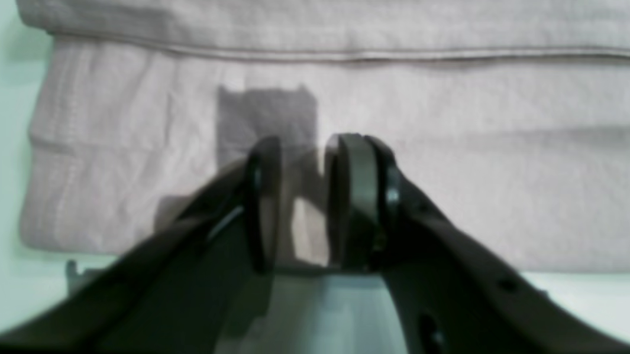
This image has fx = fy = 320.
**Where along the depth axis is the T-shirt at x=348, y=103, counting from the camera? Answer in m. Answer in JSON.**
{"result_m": 0.131}

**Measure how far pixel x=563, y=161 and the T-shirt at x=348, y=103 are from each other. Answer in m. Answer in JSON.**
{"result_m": 0.089}

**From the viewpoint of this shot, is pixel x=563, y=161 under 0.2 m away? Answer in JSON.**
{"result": true}

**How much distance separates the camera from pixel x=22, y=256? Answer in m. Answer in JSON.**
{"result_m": 0.137}

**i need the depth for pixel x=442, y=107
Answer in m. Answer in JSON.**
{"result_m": 0.130}

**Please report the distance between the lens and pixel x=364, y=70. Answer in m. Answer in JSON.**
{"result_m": 0.133}

